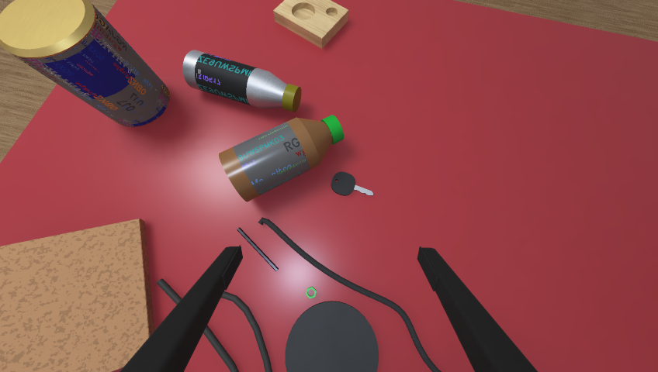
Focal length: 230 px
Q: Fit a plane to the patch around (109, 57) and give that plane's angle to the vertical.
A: 0 deg
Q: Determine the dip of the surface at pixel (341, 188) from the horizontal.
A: 1 deg
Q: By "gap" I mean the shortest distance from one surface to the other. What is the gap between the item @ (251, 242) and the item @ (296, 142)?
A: 3 cm
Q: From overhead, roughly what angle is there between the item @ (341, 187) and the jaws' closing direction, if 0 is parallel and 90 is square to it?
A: 21 deg
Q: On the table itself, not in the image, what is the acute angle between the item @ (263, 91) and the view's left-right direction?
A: 18 deg
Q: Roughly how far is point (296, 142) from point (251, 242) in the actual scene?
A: 12 cm
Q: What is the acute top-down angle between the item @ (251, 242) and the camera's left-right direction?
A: 43 deg
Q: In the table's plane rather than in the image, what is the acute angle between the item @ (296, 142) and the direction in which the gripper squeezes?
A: 30 deg
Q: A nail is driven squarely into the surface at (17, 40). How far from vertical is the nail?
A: 0 deg
